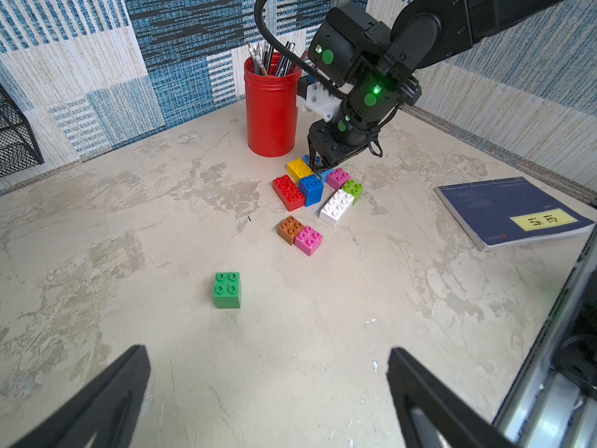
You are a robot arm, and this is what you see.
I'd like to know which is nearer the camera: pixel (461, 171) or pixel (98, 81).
It looks like pixel (98, 81) is nearer.
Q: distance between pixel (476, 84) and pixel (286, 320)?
Estimated: 24.8 inches.
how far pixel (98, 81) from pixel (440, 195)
The distance is about 26.6 inches.
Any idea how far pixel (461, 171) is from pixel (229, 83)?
About 22.4 inches apart.
